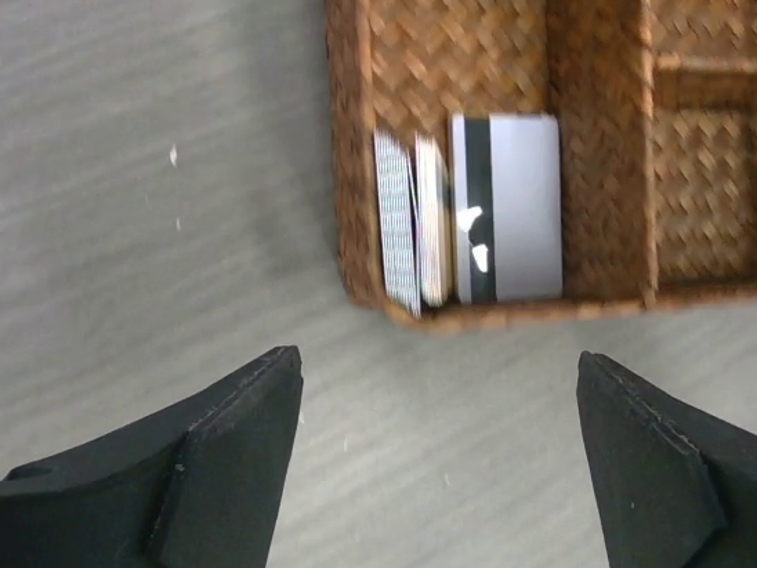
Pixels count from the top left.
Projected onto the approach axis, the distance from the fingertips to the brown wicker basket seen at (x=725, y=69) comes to 14.1 cm.
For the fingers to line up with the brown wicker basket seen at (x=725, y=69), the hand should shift 11.7 cm right.
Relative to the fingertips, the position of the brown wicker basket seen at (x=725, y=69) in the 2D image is higher.
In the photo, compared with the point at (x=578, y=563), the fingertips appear higher.
